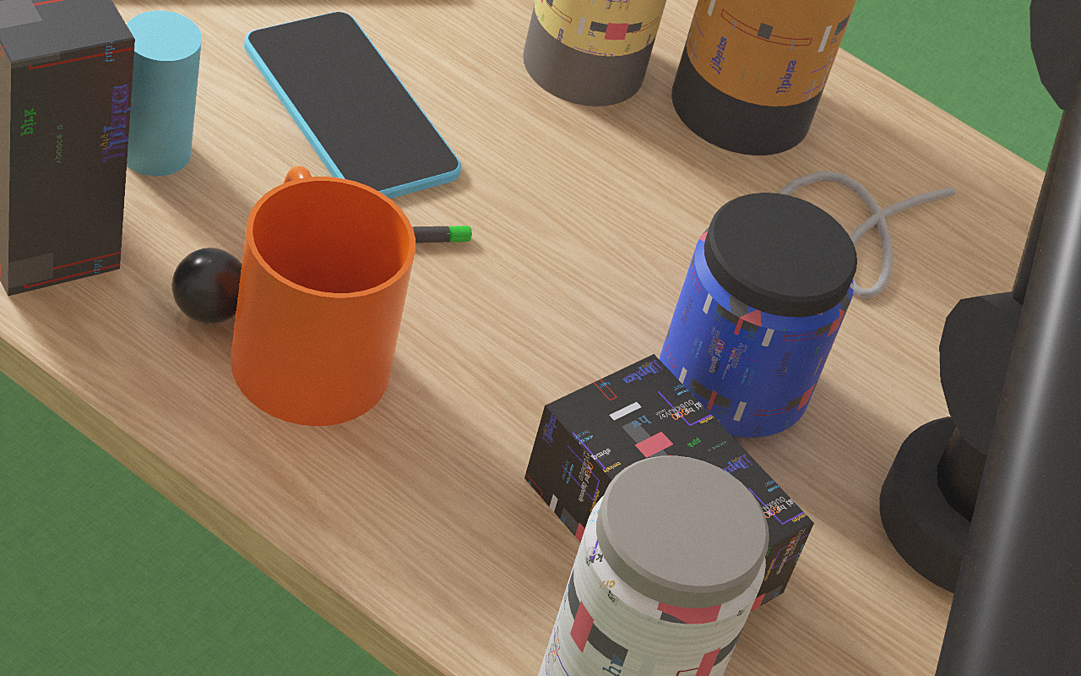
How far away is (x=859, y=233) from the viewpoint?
131.3 centimetres

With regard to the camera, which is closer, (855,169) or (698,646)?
(698,646)

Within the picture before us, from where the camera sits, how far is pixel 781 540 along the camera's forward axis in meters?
1.076

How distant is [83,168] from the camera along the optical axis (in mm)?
1126

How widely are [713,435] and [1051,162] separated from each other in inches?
8.47

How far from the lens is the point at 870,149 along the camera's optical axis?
137.6 cm

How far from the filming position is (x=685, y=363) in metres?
1.175

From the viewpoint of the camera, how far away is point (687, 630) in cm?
94.9

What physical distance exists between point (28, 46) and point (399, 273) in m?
0.206

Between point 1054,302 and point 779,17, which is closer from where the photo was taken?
point 1054,302

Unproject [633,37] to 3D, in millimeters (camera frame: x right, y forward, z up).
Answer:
(55, 1322, 177)

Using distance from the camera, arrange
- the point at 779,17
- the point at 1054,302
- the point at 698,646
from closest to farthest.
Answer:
the point at 1054,302 < the point at 698,646 < the point at 779,17

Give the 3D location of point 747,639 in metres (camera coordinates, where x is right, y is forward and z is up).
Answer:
(0.102, 1.106, -0.148)

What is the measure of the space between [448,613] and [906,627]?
0.766 feet

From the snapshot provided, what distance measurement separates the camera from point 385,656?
1.086m

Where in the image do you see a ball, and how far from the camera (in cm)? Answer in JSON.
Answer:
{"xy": [208, 285], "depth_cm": 115.3}

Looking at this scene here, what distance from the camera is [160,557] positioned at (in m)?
2.000

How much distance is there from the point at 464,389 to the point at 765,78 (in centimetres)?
27.6
